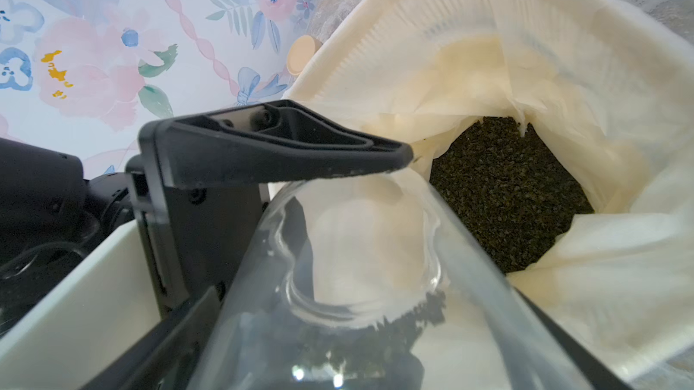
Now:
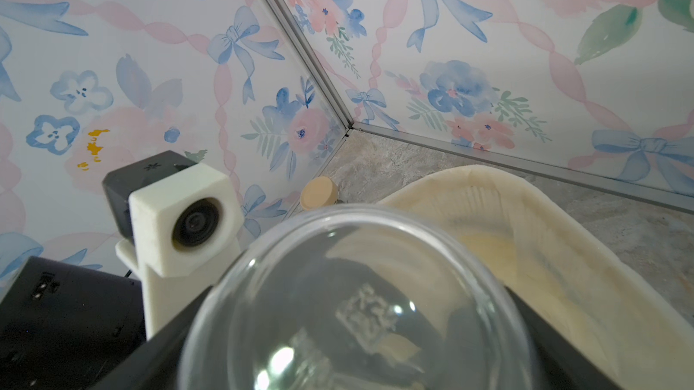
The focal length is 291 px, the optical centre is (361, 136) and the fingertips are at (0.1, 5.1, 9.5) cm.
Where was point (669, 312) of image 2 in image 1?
[664, 40]
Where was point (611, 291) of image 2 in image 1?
[601, 44]
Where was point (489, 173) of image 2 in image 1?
out of view
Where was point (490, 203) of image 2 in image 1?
out of view
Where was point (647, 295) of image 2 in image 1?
[639, 30]
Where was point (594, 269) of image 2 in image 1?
[582, 23]
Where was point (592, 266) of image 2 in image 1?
[579, 20]
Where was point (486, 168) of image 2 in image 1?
out of view
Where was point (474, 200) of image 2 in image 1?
out of view
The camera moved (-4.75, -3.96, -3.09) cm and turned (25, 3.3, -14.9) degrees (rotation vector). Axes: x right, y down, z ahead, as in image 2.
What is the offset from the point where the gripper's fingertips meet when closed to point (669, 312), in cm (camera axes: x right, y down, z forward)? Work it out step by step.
Match in image 1: (664, 40)
Lens distortion: small, but non-square pixels can throw off triangulation
Depth ≈ 16.1 cm
Right of the camera ≈ 17.1 cm
Down from the camera ≈ 9.1 cm
From the fingertips = (right, down, depth) - fingertips = (17.1, 9.1, 16.1) - (0.1, 5.1, 9.5) = (17.0, 4.0, 6.6) cm
Between the fingers? no
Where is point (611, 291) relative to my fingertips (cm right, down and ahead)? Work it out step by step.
Match in image 1: (601, 44)
Lens distortion: small, but non-square pixels can throw off triangulation
Depth ≈ 19.6 cm
Right of the camera ≈ 17.0 cm
Down from the camera ≈ 9.9 cm
From the fingertips = (right, down, depth) - fingertips = (17.0, 9.9, 19.6) - (0.1, 5.1, 9.5) = (16.9, 4.8, 10.1) cm
Between the fingers? no
